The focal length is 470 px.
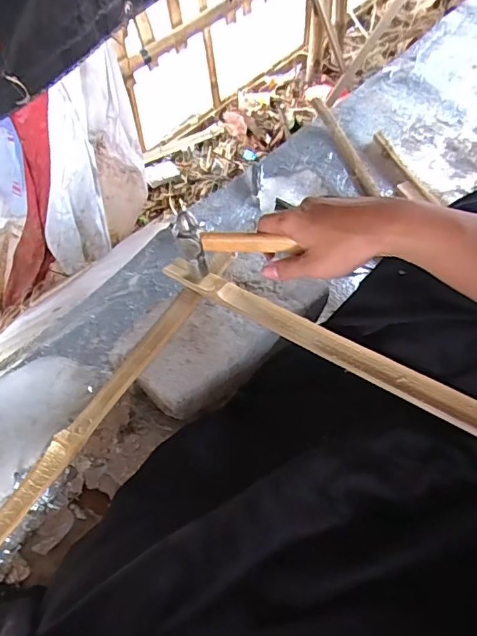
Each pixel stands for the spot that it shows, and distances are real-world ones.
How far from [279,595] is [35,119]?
3.088ft

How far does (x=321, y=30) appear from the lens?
58.04 inches

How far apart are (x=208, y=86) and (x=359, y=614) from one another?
1544mm

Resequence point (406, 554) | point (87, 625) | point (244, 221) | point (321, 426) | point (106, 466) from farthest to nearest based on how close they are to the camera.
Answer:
point (244, 221) → point (106, 466) → point (321, 426) → point (406, 554) → point (87, 625)

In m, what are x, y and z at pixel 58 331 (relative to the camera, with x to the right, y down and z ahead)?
(-0.246, 0.021, 0.639)

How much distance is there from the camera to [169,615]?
0.272 m

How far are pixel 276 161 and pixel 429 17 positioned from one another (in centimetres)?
123.7

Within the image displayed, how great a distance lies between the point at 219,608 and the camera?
0.285 metres

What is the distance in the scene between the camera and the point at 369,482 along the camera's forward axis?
1.200 ft

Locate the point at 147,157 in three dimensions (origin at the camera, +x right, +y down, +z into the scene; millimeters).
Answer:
(-277, -479, 1491)

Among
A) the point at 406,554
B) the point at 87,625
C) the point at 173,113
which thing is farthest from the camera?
the point at 173,113

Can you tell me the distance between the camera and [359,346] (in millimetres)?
449

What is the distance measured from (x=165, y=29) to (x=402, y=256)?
1088mm

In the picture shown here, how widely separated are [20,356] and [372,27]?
161.7cm

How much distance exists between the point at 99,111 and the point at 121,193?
205 mm

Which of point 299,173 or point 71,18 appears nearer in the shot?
point 299,173

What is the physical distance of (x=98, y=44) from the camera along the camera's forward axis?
0.997 m

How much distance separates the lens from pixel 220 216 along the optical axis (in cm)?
73.0

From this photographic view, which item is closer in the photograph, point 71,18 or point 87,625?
point 87,625

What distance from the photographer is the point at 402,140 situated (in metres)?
0.788

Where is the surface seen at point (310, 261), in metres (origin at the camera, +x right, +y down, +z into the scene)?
(0.064, -0.048, 0.435)

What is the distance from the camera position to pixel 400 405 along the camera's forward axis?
1.360 ft

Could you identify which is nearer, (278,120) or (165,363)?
(165,363)
